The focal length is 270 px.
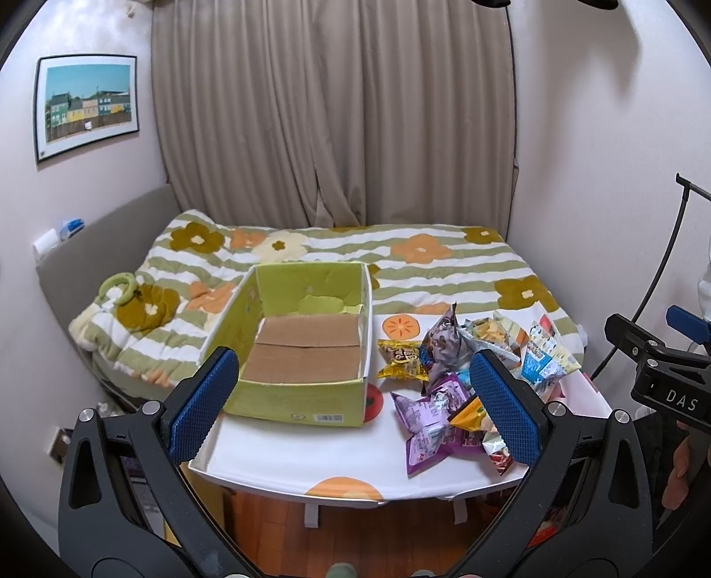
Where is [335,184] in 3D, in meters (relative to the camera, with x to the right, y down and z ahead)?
(-0.096, -0.466, 1.400)

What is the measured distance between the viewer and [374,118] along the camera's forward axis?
1.283 meters

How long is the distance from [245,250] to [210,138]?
2.375ft

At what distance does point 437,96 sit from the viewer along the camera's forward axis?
3.891ft

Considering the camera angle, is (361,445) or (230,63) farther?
(230,63)

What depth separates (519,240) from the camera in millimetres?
1316

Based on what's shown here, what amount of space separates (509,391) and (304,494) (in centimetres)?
31.5

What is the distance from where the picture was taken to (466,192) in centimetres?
147.3

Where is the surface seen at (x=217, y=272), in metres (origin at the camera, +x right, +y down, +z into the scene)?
(-0.599, -0.001, 1.097)

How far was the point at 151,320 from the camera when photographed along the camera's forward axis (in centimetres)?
76.0

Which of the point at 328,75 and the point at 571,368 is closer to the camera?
the point at 571,368

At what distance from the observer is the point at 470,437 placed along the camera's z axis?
28.6cm

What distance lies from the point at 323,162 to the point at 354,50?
65.0 centimetres

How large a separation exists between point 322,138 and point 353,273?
3.273 feet

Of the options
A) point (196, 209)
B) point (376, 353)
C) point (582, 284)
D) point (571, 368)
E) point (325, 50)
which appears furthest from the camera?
point (196, 209)

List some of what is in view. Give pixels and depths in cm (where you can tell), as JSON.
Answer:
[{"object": "empty green cardboard box", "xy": [302, 351], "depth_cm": 50.2}, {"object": "grey headboard", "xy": [102, 253]}]

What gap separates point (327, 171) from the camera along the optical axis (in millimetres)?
1367

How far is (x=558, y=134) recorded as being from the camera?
0.816m
